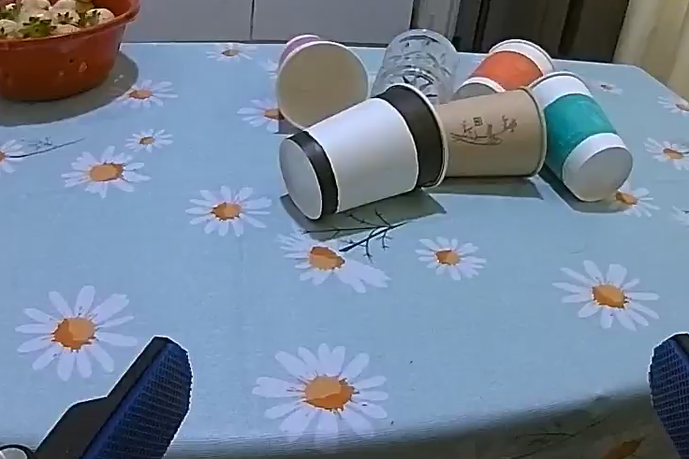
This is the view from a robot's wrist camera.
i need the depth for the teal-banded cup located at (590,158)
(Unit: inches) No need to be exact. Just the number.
16
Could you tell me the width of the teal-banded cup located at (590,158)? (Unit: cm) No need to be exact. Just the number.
6
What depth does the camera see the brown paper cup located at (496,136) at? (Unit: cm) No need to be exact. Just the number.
41
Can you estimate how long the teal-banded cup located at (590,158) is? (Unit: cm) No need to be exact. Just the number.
11
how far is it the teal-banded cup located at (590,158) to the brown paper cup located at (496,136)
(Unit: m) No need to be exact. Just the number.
0.07
